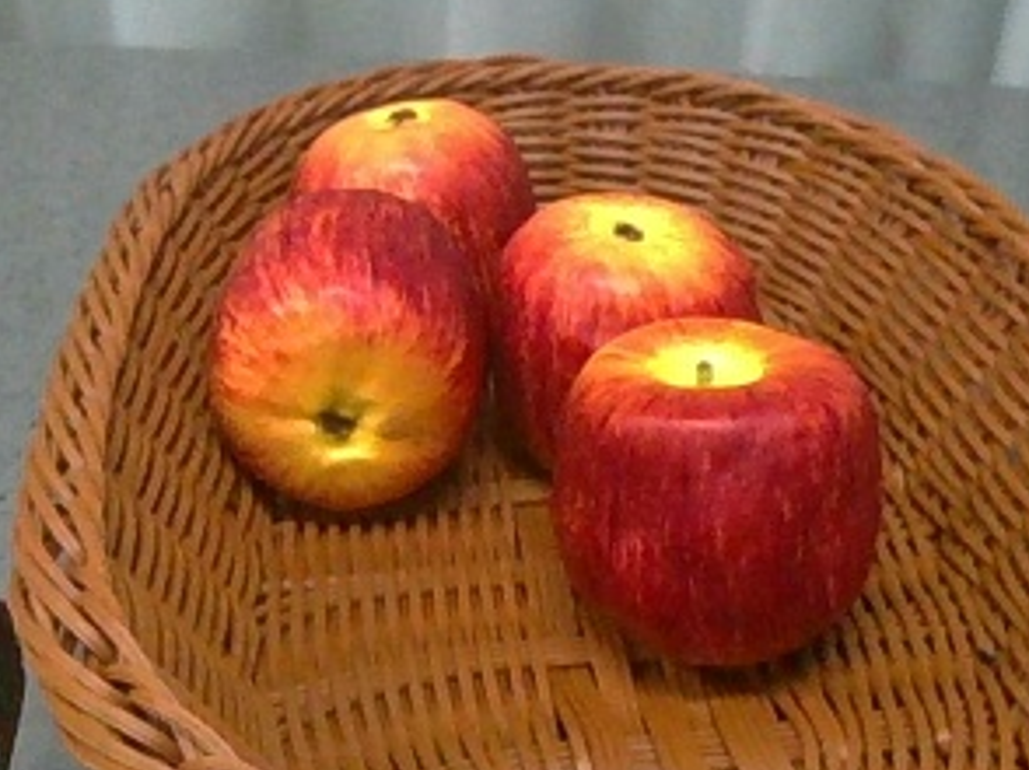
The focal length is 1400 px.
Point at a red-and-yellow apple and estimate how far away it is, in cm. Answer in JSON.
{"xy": [719, 481], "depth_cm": 26.1}
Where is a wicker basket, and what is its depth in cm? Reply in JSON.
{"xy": [344, 722], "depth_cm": 27.6}
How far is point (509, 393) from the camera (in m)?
0.342
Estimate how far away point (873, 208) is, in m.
0.404
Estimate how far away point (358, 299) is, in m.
0.307
